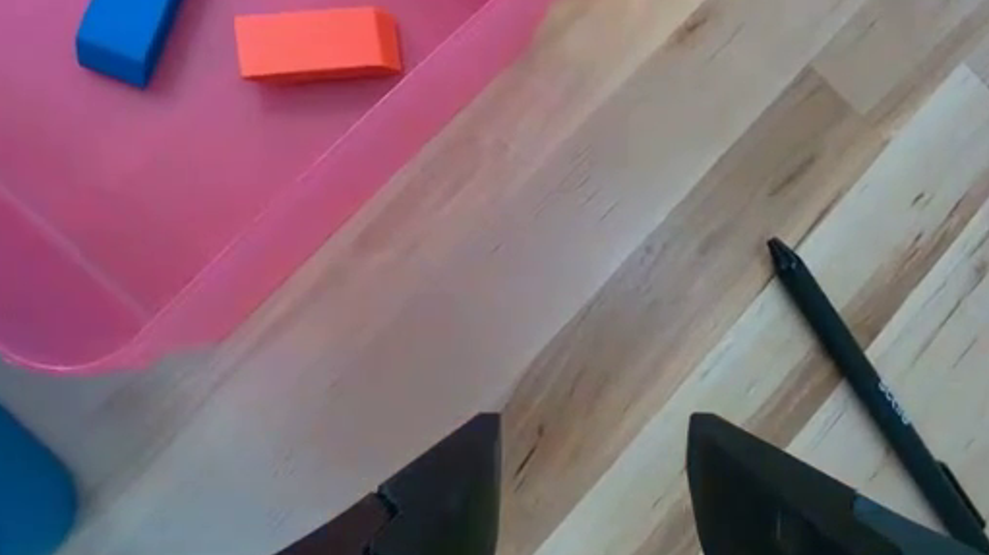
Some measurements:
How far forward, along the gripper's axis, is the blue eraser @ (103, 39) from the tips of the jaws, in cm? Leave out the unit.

10.9

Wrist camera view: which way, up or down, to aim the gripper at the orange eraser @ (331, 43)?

up

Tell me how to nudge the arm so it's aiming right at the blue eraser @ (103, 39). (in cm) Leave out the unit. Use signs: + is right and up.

(-14.4, +7.6)

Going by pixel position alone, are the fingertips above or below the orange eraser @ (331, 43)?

below

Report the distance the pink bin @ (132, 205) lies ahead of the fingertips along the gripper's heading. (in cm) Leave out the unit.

10.0

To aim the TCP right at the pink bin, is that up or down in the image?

up

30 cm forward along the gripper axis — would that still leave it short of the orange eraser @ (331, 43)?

no

